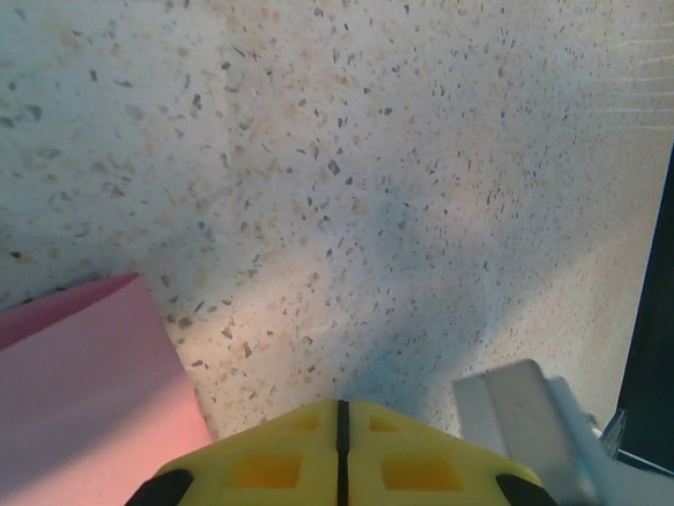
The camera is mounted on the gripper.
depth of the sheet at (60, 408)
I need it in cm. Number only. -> 8.9
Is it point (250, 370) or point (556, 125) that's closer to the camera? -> point (250, 370)
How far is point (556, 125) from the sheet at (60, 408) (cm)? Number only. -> 24.8
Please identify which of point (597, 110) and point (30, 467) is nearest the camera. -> point (30, 467)
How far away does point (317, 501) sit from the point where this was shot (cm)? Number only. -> 5.6
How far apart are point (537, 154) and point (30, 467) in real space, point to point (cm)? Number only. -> 23.3
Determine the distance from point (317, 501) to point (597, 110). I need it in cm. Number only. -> 30.1
